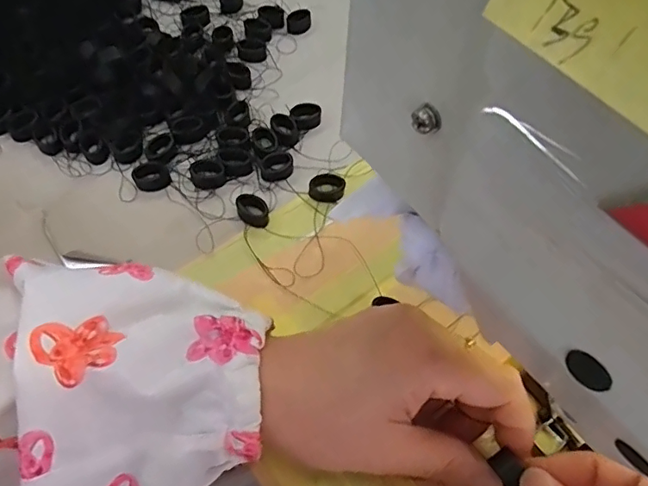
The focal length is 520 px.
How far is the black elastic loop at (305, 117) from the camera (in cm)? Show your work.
Edges: (289, 115), (321, 115)
Actual size ~ 2.0 cm
Size in pixels = 321 - 289 = 32 px
Distance = focal length * actual size / size in pixels = 520 * 2.0 / 32 = 32.5 cm
